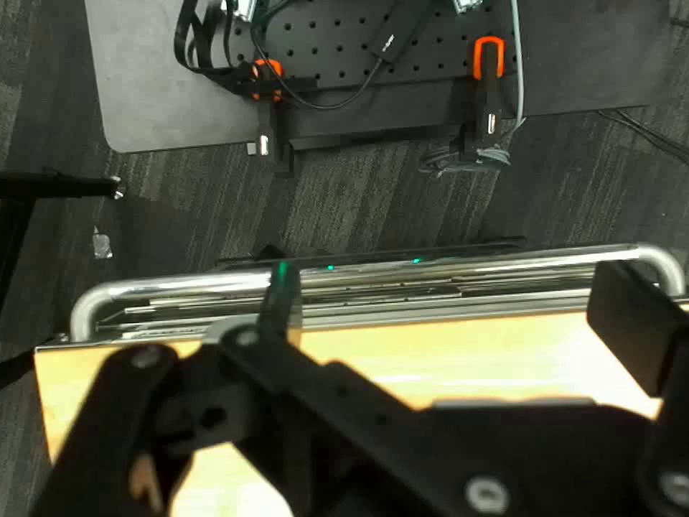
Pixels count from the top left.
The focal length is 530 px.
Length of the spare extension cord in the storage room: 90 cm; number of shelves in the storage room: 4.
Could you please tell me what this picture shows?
It shows a view past a dark, blurry gripper onto a light wood-coloured surface with a shiny metal rail, with a dark table and patterned grey carpet beyond.

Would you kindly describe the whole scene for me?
Black gripper parts fill much of the foreground, over a light wood-coloured surface edged by a shiny metal rail. Beyond it is a grey carpeted floor with a small crumpled scrap on it. At the top is a dark table with a perforated black panel, cables and two clamp-like items with orange parts.

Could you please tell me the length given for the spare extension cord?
The spare extension cord is given as 90 cm long.

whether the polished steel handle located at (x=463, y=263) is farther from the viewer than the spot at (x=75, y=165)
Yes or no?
no

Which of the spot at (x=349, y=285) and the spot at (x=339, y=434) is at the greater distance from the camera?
the spot at (x=349, y=285)

